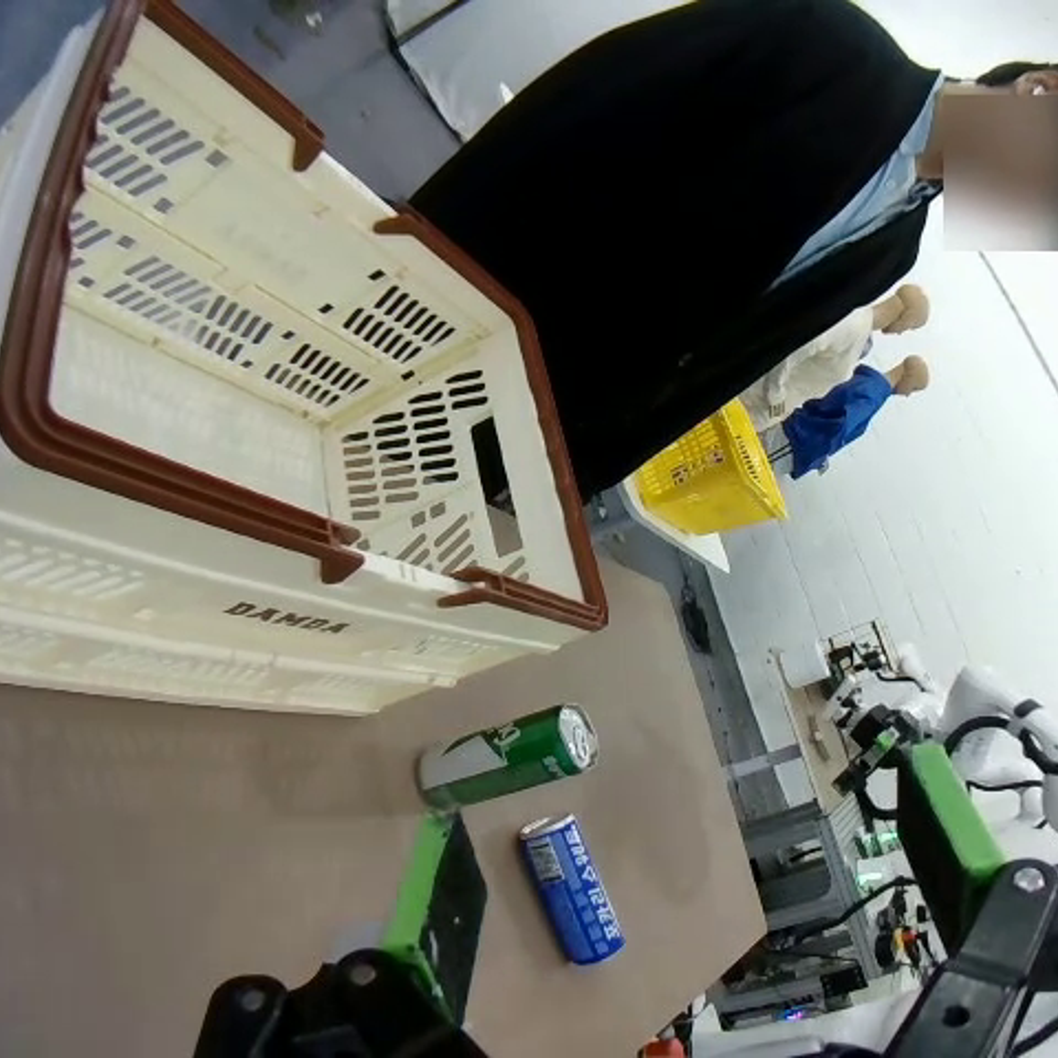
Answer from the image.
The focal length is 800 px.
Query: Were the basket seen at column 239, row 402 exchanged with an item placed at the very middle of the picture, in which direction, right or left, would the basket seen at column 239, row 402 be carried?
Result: right
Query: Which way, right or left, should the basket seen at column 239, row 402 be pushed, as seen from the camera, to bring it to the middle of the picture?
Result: right
